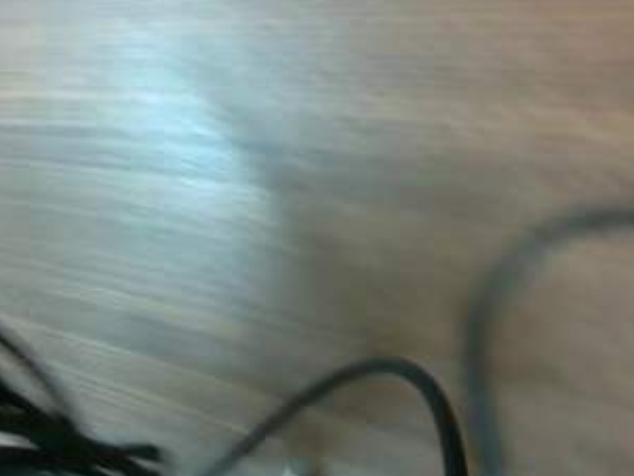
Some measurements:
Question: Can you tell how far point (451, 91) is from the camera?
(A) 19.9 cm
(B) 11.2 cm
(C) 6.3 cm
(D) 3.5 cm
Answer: A

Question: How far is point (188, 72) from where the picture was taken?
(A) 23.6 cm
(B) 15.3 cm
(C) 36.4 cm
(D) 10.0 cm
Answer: A

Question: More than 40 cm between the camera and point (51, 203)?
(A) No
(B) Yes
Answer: A

